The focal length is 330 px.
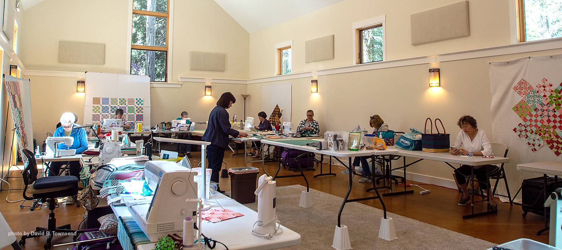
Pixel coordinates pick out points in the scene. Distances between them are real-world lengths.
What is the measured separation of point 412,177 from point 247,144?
4745 millimetres

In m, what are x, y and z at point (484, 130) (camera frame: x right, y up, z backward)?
(3.05, -0.08, -5.02)

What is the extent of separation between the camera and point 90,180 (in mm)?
2689

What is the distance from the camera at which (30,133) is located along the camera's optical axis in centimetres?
572

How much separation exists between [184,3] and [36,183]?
7.97m

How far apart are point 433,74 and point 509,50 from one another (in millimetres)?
1145

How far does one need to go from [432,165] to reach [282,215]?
3168 millimetres

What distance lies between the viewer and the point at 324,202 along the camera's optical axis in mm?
4391

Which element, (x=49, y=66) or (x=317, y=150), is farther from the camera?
(x=49, y=66)

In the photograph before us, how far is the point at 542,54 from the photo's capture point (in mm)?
4449

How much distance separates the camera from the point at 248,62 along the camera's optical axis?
10914 millimetres

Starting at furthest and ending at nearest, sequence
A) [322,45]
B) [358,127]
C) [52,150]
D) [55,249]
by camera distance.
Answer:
[322,45], [358,127], [52,150], [55,249]

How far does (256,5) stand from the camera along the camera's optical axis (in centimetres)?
921

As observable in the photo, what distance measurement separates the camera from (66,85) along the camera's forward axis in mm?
8797

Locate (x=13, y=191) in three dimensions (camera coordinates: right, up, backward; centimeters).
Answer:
(-407, -101, -509)

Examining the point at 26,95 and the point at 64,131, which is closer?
the point at 64,131

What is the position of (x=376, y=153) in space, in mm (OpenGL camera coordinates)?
(951, -285, -3334)

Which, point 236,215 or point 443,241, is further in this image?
point 443,241

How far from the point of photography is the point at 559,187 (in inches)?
137

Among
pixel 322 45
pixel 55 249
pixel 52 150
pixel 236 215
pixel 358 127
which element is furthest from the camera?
pixel 322 45

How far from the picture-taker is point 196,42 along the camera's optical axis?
10.1m

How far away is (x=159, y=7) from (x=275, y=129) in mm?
5116

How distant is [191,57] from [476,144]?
318 inches
